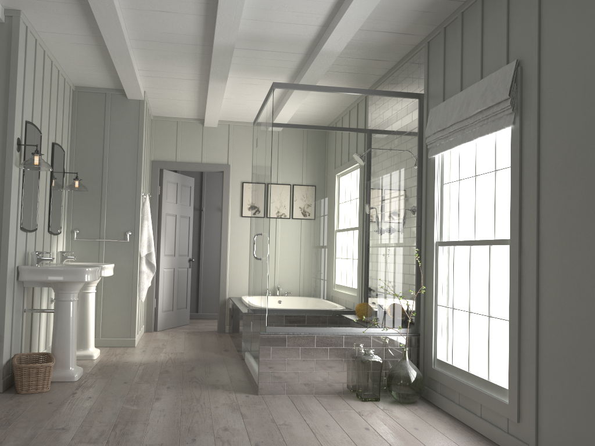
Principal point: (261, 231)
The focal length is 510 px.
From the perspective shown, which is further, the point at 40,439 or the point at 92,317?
the point at 92,317

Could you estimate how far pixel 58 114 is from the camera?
491 cm

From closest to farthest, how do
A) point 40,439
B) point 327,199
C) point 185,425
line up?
point 40,439 < point 185,425 < point 327,199

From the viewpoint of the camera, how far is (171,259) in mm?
6889

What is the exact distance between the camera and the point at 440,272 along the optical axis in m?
3.71

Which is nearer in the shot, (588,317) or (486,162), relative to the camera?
(588,317)

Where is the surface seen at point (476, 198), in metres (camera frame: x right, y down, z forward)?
(1.40, -0.21, 3.34)

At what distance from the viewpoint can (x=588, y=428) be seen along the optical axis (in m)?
2.29

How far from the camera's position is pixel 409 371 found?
3655 millimetres

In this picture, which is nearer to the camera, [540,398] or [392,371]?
[540,398]

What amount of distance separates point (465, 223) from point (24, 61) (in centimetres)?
345

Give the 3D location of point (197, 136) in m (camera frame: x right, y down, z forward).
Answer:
(-0.84, -1.24, 6.72)

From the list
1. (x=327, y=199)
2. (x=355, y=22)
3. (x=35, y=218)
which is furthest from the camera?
(x=35, y=218)

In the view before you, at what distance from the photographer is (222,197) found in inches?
265

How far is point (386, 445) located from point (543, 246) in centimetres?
137

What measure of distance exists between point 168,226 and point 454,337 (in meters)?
4.26

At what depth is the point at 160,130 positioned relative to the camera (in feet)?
21.8

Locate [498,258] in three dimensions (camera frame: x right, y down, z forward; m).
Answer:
(1.40, 0.16, 3.03)

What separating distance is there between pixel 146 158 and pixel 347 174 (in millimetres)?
2990

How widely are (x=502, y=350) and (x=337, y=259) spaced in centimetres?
136

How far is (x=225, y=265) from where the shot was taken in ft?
21.9

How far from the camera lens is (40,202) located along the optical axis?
176 inches

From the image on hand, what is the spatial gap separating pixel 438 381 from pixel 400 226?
46.4 inches
